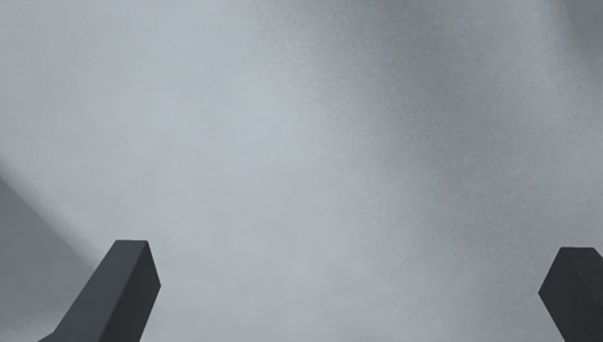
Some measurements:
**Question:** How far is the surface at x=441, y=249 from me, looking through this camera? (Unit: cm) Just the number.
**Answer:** 21.5

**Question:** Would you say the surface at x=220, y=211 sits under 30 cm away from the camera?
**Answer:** Yes

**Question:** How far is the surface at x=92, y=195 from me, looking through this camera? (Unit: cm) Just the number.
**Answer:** 18.7

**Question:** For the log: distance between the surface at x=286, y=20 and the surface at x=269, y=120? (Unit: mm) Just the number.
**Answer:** 40

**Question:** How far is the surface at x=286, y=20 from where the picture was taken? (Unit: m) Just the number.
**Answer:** 0.144

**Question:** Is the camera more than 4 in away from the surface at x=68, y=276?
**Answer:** Yes

